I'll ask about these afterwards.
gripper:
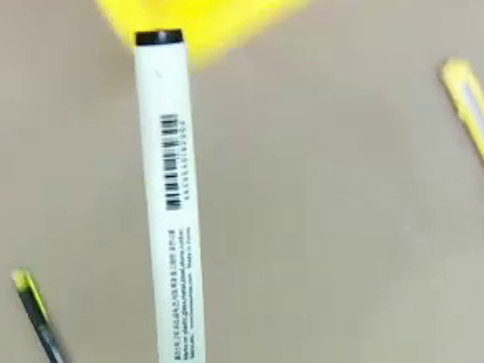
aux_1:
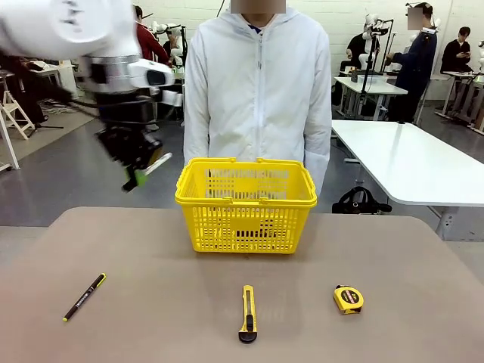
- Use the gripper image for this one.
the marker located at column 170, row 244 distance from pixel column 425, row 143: 35cm
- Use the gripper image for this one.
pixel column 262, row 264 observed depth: 44cm
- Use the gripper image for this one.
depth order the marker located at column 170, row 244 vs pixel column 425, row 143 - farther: Pixel column 425, row 143
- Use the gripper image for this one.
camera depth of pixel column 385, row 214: 44cm
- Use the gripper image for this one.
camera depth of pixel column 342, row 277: 44cm
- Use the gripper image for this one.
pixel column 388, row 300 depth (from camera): 45cm
